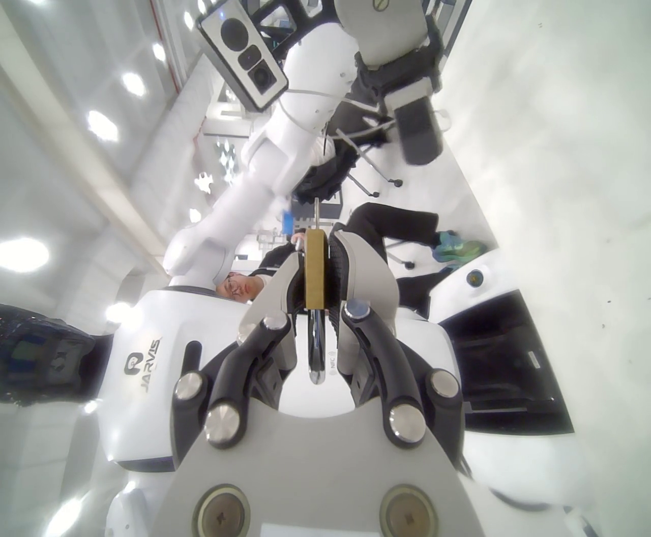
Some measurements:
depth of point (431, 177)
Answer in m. I'd say 1.504 m.
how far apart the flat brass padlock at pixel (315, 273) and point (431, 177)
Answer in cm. Around 164.6 cm, point to point.
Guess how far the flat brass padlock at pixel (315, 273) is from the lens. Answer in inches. Approximately 3.8 in.
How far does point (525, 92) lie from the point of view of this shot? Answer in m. 0.254 m, roughly.
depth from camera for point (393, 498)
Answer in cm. Estimated at 4.7 cm.
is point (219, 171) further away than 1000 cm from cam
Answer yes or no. no
